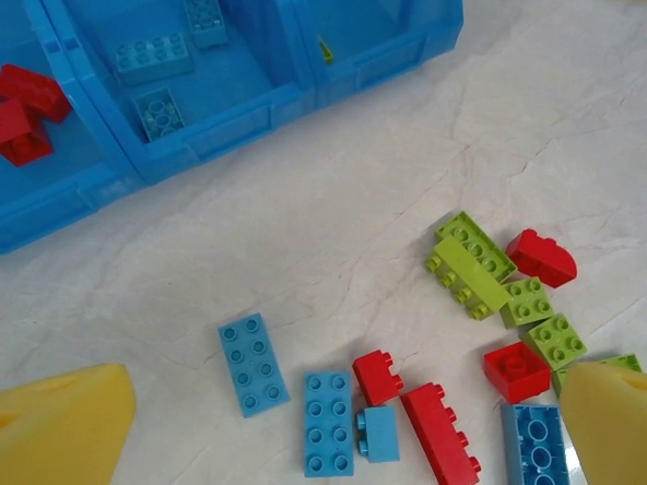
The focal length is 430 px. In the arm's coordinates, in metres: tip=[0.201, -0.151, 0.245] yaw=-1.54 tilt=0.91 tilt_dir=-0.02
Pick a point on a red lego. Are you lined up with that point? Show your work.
Red lego: pixel (538, 256)
Going straight down, the gripper lands at: (326, 417)
Error right in the image: about 0.158 m
Error up in the image: about 0.110 m
Image right, in the arm's axes = (cos(yaw), sin(yaw)) = (cos(-1.54), sin(-1.54)) = (0.031, -1.000)
Image up, in the arm's axes = (-sin(yaw), cos(yaw)) = (1.000, 0.031)
Move = error right * image right + error up * image up = 0.158 * (0.031, -1.000) + 0.110 * (1.000, 0.031) = (0.115, -0.155) m
Goal = tip + move = (0.201, -0.151) + (0.115, -0.155) = (0.316, -0.306) m
Distance to move = sqrt(0.115^2 + (-0.155)^2) = 0.193 m
Lined up (within 0.02 m)? 0.193 >= 0.02, so no
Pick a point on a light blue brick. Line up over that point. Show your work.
Light blue brick: pixel (377, 444)
Going straight down, the gripper lands at: (326, 417)
Error right in the image: about 0.033 m
Error up in the image: about -0.016 m
Image right, in the arm's axes = (cos(yaw), sin(yaw)) = (cos(-1.54), sin(-1.54)) = (0.031, -1.000)
Image up, in the arm's axes = (-sin(yaw), cos(yaw)) = (1.000, 0.031)
Move = error right * image right + error up * image up = 0.033 * (0.031, -1.000) + (-0.016) * (1.000, 0.031) = (-0.015, -0.033) m
Goal = tip + move = (0.201, -0.151) + (-0.015, -0.033) = (0.186, -0.184) m
Distance to move = sqrt((-0.015)^2 + (-0.033)^2) = 0.036 m
Already lined up (within 0.02 m)? 0.036 >= 0.02, so no
